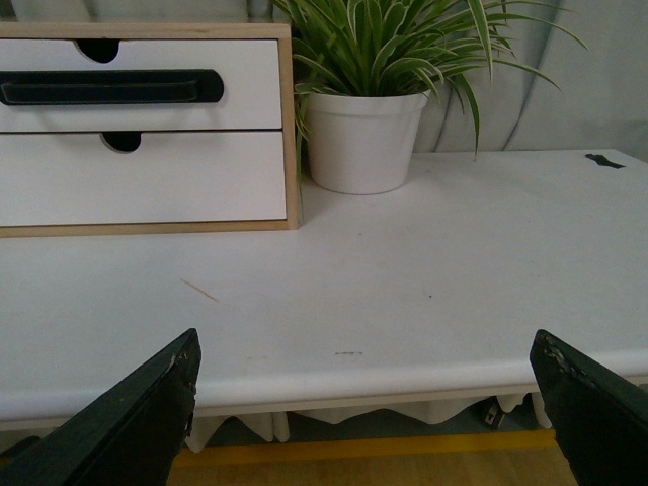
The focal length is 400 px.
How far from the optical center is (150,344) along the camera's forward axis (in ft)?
1.016

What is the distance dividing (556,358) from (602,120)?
0.772m

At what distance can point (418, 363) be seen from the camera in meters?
0.292

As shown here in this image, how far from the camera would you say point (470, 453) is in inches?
39.75

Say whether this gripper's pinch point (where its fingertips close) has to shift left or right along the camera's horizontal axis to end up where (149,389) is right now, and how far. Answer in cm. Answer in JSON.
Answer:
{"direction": "left", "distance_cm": 4.2}

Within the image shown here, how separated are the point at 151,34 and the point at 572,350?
1.261 feet

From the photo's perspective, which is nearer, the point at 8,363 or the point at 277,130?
the point at 8,363

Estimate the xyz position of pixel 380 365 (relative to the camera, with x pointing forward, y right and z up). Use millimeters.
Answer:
(291, 40, -85)

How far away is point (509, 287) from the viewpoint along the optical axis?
373 millimetres

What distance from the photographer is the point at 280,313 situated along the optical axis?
341mm

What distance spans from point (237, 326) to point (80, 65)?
26.5cm

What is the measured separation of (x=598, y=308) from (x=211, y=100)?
0.392 m

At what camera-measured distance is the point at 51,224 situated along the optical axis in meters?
0.438

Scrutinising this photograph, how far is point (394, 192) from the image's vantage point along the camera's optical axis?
0.556 meters

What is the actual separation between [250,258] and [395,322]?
16.2 centimetres

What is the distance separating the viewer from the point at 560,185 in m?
0.575

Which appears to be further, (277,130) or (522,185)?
(522,185)

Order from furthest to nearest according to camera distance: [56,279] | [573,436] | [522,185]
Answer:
[522,185] → [56,279] → [573,436]

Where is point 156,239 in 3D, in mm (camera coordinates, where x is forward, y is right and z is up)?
(442, -185, 9)

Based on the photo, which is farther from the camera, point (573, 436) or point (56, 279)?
point (56, 279)

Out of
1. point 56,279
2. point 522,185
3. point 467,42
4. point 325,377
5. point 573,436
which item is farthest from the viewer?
point 522,185

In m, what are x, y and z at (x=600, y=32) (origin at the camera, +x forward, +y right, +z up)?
(0.600, 0.415, 0.323)

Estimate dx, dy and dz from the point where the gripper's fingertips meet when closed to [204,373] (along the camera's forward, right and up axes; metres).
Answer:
(0.185, -0.093, -0.066)

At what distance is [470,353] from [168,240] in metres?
0.324

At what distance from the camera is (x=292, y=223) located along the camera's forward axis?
455mm

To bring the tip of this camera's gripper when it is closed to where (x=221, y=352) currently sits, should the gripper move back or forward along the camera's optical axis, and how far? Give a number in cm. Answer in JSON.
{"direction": "forward", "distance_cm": 20.2}

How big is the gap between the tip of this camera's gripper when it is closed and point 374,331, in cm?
22.7
